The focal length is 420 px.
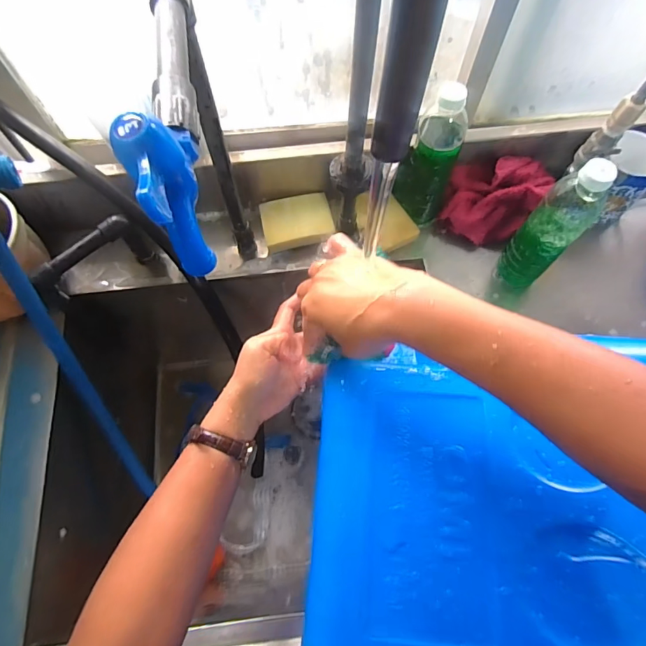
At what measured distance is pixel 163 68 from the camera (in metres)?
0.270

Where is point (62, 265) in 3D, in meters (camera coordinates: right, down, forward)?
(-0.329, -0.073, 0.536)

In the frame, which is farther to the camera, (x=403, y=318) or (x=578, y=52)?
(x=578, y=52)

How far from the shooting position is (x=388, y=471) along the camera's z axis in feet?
1.154

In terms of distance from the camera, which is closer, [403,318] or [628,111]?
[403,318]

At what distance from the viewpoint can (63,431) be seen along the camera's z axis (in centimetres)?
56.4

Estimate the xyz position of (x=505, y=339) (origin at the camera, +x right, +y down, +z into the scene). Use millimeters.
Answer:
(116, 10, 269)

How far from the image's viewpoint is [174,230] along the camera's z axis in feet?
0.772

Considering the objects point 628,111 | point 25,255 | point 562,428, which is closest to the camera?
point 562,428

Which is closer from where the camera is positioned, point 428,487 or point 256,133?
point 428,487

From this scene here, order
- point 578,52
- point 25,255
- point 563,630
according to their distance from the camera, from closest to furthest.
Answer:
point 563,630, point 25,255, point 578,52

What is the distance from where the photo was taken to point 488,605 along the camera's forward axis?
314 mm

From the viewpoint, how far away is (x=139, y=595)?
30.7 cm

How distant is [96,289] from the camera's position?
633 mm

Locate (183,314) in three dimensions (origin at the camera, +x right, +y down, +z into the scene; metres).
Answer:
(-0.316, -0.020, 0.959)

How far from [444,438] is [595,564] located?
0.452ft

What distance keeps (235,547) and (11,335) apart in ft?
1.679

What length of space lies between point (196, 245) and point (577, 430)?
0.828 feet

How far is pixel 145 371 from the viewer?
877 millimetres

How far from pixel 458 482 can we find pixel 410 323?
0.493 feet

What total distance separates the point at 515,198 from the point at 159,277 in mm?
534

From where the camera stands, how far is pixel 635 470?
0.237 metres
